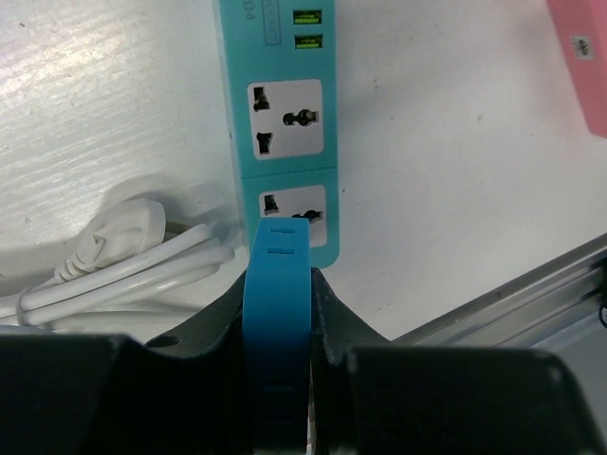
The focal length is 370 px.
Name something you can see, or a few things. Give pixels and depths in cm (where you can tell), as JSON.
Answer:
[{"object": "table", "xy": [455, 190], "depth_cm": 24.5}, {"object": "teal power strip", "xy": [280, 123], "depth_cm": 16.9}, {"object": "blue plug", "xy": [277, 275], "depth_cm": 10.2}, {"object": "bundled white cable", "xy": [123, 270]}]

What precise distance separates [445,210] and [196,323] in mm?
205

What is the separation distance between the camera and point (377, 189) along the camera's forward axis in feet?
0.750

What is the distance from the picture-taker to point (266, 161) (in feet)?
0.571

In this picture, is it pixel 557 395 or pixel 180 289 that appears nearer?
pixel 557 395

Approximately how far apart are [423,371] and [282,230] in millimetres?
90

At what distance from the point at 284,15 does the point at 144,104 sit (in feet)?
0.257

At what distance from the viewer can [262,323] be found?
89 millimetres

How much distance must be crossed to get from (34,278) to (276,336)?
0.174 metres

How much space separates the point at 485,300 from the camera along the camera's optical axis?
29.3 centimetres

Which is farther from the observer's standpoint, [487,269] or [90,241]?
[487,269]

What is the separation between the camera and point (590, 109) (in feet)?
0.783

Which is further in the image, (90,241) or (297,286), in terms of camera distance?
(90,241)

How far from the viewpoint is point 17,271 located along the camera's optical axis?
0.628ft

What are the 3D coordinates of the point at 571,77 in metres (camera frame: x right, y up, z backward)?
(0.172, 0.097, -0.234)

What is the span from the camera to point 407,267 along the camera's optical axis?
0.847ft

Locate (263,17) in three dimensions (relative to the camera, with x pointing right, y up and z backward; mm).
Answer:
(-16, 87, -151)

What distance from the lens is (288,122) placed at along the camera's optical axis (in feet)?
0.558
